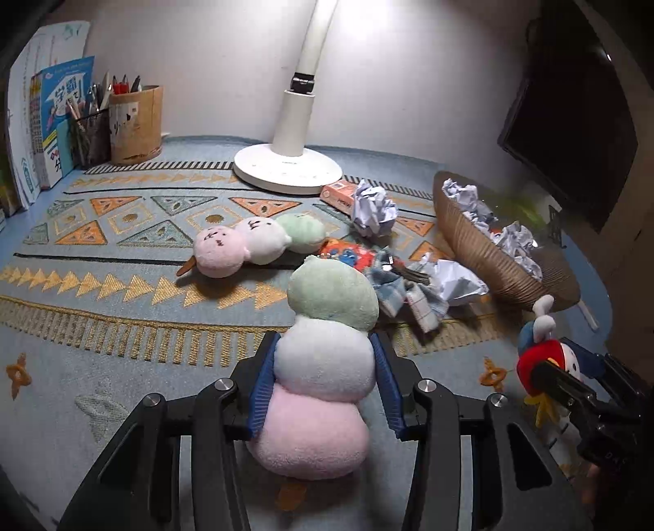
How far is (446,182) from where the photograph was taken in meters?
0.30

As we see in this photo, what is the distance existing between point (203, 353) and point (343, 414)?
0.10 meters

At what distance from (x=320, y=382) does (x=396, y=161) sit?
0.47 m

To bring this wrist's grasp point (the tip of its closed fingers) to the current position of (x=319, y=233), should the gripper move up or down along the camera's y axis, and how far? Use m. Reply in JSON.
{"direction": "up", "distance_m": 0.068}

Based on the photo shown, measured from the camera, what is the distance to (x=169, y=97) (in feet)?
0.95

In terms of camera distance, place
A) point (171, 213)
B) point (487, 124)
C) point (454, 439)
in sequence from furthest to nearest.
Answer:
point (487, 124) > point (171, 213) > point (454, 439)

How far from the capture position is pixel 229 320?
16.3cm

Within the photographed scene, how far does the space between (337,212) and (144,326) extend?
0.780ft

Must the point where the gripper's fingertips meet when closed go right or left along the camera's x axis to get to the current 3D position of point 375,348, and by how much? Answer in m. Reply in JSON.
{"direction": "right", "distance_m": 0.023}

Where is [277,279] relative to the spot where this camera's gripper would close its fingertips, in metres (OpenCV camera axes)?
(-0.037, -0.029, 0.069)

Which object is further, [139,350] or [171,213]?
[171,213]

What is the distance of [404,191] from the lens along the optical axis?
1.325ft

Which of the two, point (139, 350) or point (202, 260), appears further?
point (202, 260)

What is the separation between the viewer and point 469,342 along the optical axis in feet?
0.66

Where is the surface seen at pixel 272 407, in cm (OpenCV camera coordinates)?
(-2.0, 5.2, 8.7)

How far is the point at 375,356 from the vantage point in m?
0.10

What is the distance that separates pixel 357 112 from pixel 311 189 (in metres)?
0.22

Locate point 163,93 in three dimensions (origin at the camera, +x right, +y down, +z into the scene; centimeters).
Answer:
(-27.7, -30.9, 28.1)

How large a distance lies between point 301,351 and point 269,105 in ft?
1.35

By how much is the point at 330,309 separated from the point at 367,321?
20mm

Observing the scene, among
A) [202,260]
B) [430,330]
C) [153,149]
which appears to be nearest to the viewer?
[202,260]

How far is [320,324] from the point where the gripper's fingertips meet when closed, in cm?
2.5

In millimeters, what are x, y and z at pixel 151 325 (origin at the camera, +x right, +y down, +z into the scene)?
(-119, 36, 141)

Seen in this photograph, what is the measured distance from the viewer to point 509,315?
244mm

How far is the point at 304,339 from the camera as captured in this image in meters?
0.10

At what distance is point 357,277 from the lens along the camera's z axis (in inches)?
5.02
